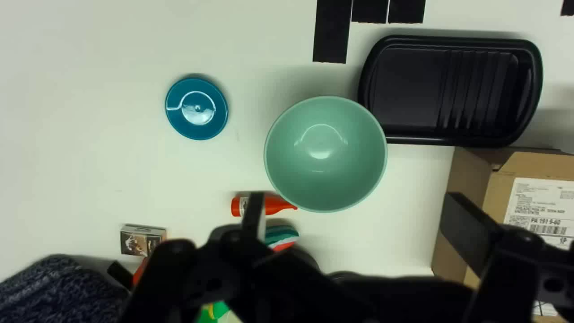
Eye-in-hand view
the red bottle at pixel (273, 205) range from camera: 542mm.
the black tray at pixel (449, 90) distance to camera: 488mm.
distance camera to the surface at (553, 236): 444mm.
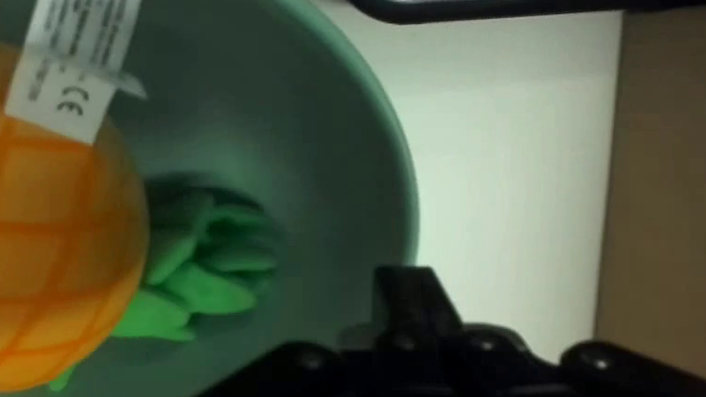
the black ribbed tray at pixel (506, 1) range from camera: 285mm.
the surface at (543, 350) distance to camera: 364mm.
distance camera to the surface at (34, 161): 156mm.
